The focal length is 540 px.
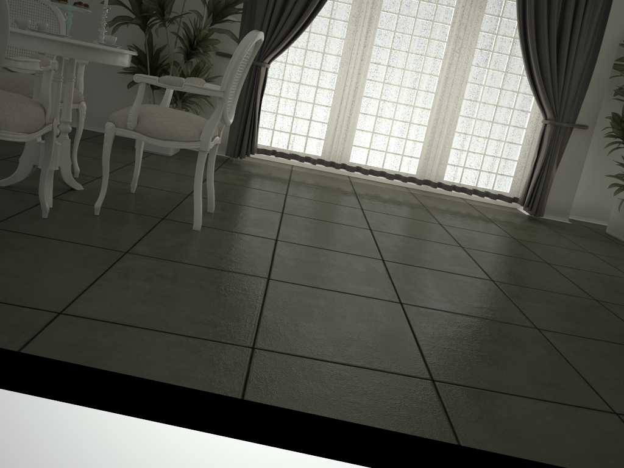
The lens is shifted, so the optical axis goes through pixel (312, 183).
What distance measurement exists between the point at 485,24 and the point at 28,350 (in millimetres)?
4665

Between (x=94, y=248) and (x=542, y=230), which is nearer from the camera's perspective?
(x=94, y=248)

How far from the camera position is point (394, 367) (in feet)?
5.79

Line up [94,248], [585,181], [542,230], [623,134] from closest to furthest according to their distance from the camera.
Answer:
[94,248]
[542,230]
[623,134]
[585,181]

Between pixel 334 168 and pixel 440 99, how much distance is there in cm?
126

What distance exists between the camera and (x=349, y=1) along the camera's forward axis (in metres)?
4.92

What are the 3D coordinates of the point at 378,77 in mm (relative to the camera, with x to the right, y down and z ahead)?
(636, -1005, 5130)

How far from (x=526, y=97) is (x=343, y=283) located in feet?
11.4

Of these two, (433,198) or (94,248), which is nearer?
(94,248)

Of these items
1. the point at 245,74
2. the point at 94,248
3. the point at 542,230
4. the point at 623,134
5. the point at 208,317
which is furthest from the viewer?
the point at 623,134

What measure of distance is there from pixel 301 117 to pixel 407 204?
134 centimetres

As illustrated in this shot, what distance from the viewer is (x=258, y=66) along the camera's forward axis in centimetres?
483

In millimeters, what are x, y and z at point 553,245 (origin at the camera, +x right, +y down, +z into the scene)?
(1869, 482, 4173)

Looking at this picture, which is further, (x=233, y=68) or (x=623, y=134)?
(x=623, y=134)

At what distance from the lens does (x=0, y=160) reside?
11.1 ft

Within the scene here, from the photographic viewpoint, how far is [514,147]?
5.25 m

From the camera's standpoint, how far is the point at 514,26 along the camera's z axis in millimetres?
4980

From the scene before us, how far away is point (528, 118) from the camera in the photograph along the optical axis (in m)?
5.17

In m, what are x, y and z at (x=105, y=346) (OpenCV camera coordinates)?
(-0.60, 0.47, 1.55)

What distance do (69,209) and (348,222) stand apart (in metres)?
1.73

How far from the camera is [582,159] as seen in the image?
529 centimetres

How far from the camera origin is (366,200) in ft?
14.7

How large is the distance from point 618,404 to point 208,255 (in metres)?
1.69
